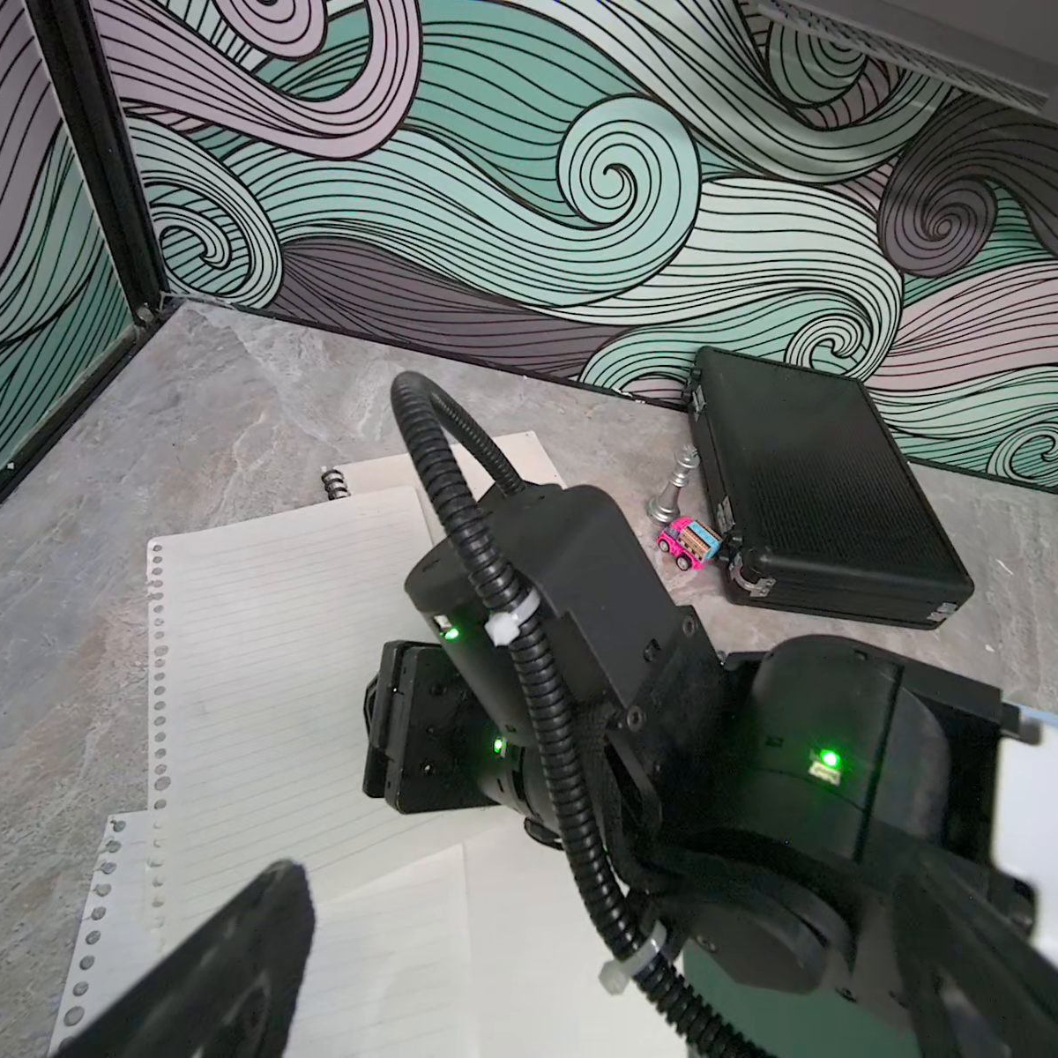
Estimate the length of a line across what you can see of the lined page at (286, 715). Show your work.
Real size ≈ 25.6 cm
Edges: (237, 524), (334, 896)
Apparent size = √((334 - 237)² + (896 - 524)²) = 384 px
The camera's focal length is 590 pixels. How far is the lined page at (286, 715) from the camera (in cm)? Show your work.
Depth = focal length · real size / apparent size = 590 · 25.6 / 384 = 39.3 cm
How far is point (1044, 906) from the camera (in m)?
0.120
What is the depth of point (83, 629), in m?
0.365
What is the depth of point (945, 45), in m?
0.370
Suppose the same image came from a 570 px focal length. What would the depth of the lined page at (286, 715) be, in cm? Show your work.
Depth = focal length · real size / apparent size = 570 · 25.6 / 384 = 38.0 cm
